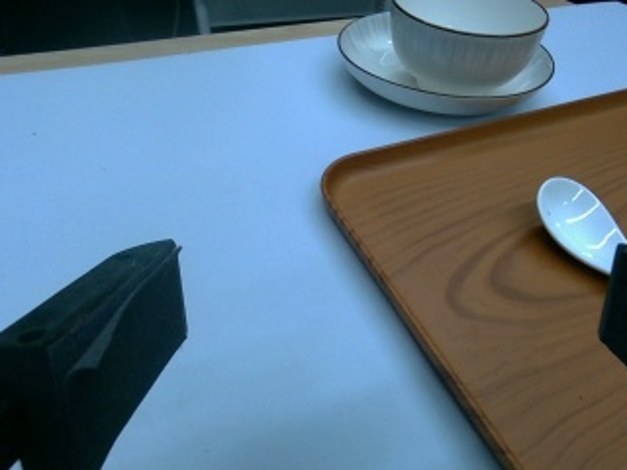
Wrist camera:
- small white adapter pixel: Not found.
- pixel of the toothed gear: Toothed gear not found.
